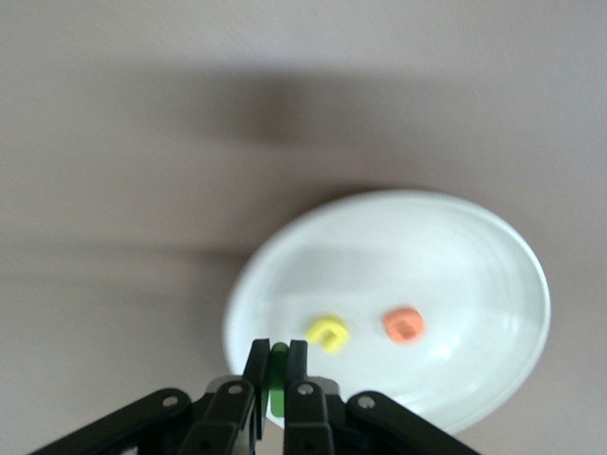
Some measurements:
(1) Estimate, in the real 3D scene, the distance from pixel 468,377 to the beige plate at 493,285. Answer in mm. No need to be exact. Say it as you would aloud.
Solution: Seventy-six millimetres
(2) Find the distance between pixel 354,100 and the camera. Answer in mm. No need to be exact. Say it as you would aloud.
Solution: One hundred ninety-two millimetres
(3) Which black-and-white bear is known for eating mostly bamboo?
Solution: The giant panda is known for eating mostly bamboo.
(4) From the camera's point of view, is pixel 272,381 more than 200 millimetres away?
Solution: No
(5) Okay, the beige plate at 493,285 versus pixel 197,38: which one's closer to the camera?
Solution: Pixel 197,38
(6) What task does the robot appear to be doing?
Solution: Picking or placing small colourful pieces
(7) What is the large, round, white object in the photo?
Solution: A plate or shallow dish
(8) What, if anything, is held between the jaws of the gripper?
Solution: The gripper is holding a small green object.
